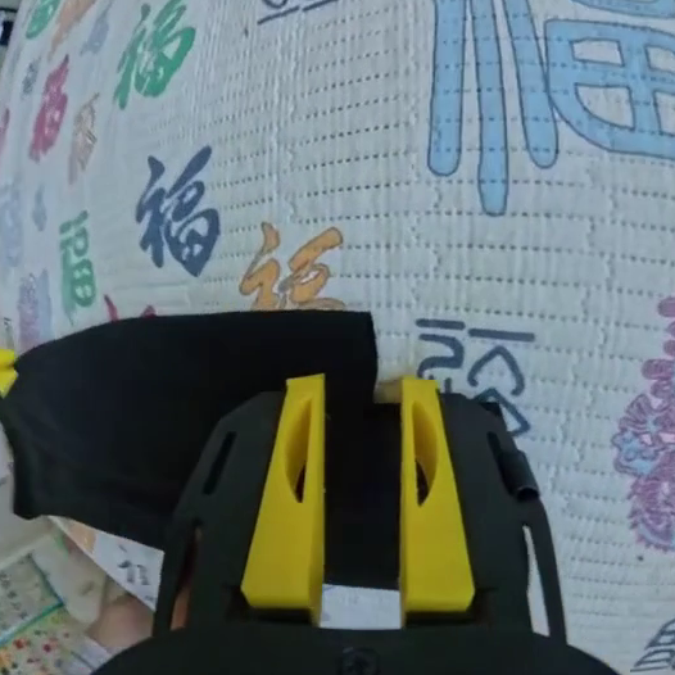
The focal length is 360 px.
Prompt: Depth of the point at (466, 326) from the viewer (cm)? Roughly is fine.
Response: ~16 centimeters

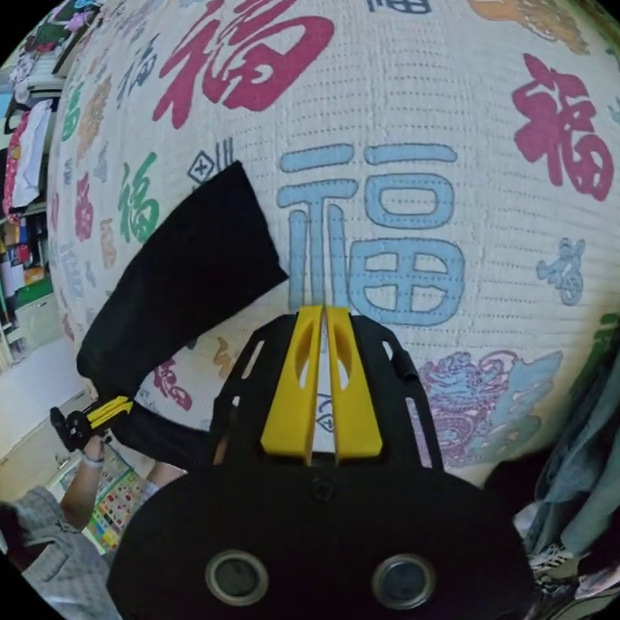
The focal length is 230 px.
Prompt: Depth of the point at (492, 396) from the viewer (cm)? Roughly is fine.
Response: ~18 centimeters

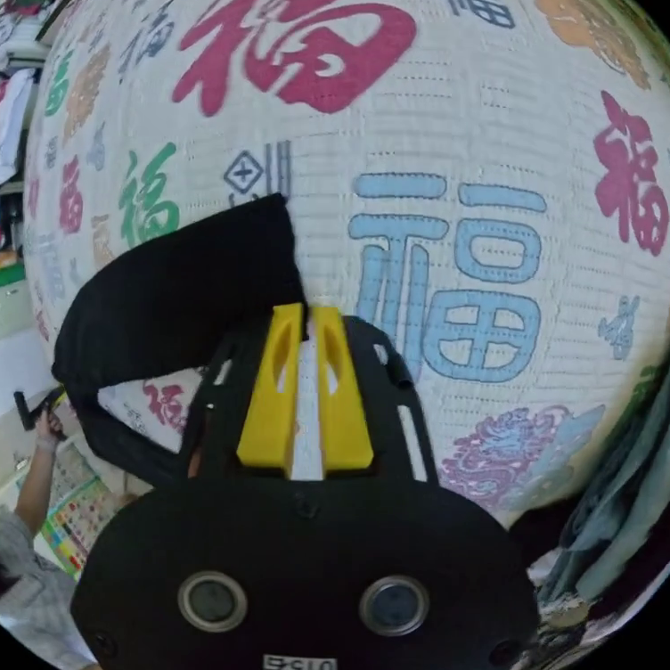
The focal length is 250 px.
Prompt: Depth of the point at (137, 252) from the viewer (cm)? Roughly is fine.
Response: ~20 centimeters

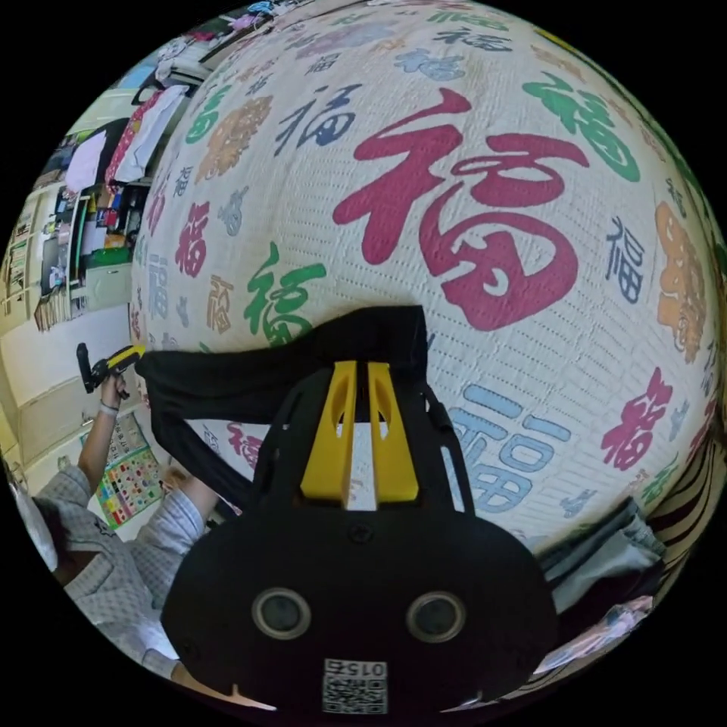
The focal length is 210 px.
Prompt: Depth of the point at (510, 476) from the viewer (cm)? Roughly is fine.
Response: ~19 centimeters

